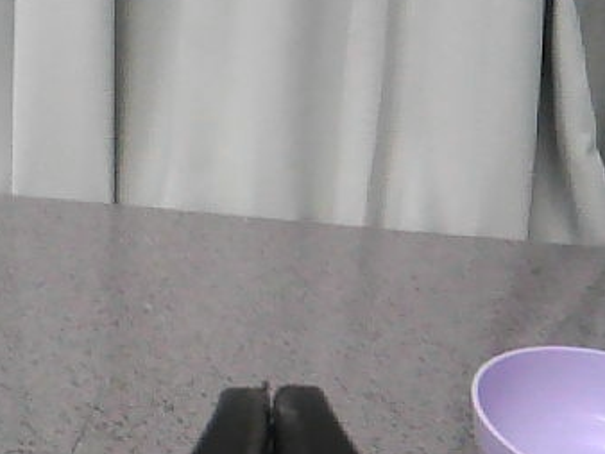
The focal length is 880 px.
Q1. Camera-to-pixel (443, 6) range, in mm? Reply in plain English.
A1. Seen from the camera, pixel (443, 6) lies at a depth of 765 mm.

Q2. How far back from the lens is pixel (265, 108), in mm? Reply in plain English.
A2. The camera sees pixel (265, 108) at a depth of 789 mm.

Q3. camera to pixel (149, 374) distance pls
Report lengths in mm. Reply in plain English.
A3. From the viewpoint of this photo, pixel (149, 374) is 538 mm away.

